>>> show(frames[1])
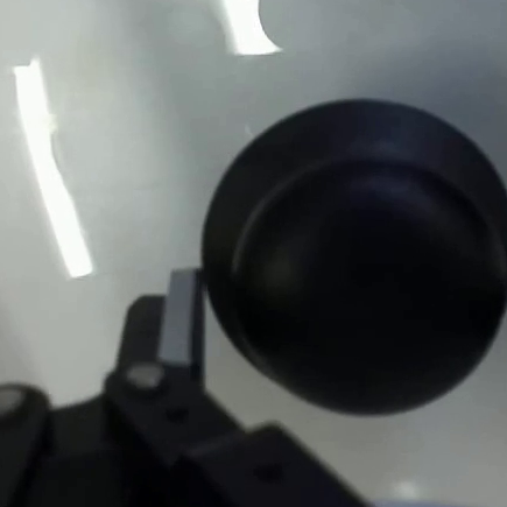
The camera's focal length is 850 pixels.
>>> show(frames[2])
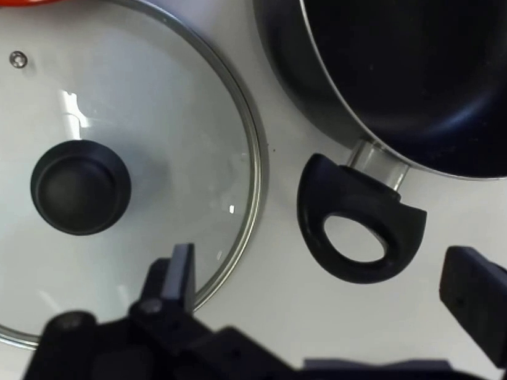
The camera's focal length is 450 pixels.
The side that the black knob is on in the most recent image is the left.
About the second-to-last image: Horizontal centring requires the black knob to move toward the left.
